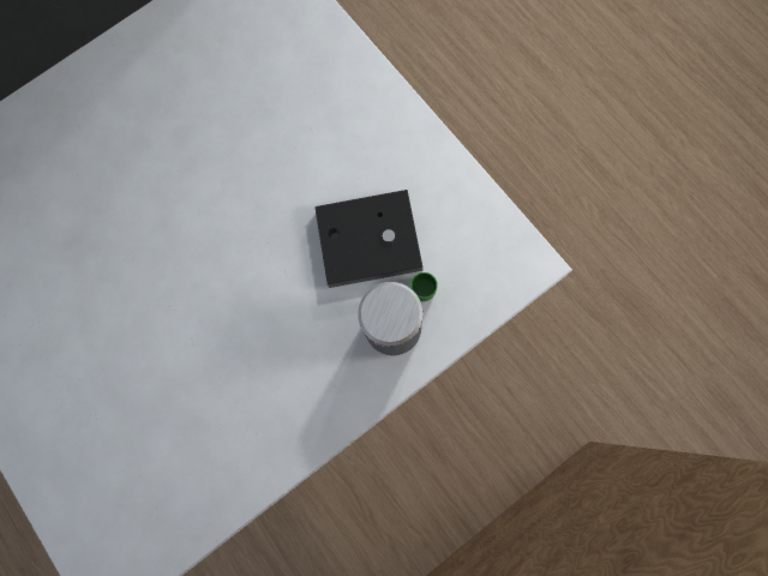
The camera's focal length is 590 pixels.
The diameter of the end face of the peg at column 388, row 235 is 1.6 centimeters.
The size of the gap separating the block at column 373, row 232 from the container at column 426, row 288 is 0.9 centimeters.
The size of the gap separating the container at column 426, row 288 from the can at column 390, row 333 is 1.0 centimeters.
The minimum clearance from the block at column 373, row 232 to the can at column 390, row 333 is 3.2 centimeters.
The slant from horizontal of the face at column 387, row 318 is 0°.
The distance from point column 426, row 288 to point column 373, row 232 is 10.3 centimeters.
